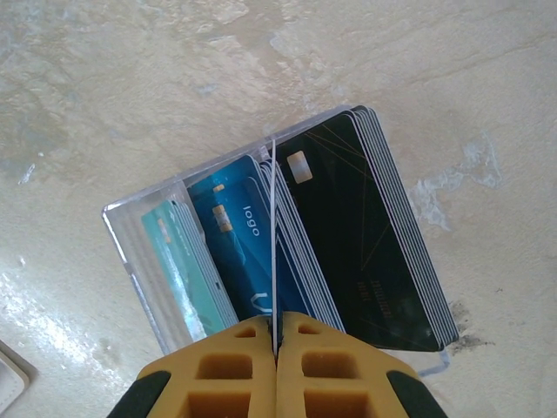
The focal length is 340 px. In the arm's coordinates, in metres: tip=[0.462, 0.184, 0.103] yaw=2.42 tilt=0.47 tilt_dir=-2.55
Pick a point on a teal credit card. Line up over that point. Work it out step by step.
Teal credit card: pixel (210, 322)
Where the gripper would land: (270, 302)
Gap right in the image ≈ -0.022 m
Gap up in the image ≈ -0.014 m
Image right, in the arm's axes = (cos(yaw), sin(yaw)) = (cos(2.42), sin(2.42)) = (-0.751, 0.661)
Image up, in the arm's axes = (-sin(yaw), cos(yaw)) = (-0.661, -0.751)
Move = gap right · image right + gap up · image up = -0.022 · (-0.751, 0.661) + (-0.014) · (-0.661, -0.751) = (0.026, -0.004) m
Goal = tip + move = (0.462, 0.184) + (0.026, -0.004) = (0.488, 0.180) m
Length of the move = √(0.026² + (-0.004)²) = 0.026 m
Lined up before moving (within 0.02 m)? 0.026 ≥ 0.02, so no
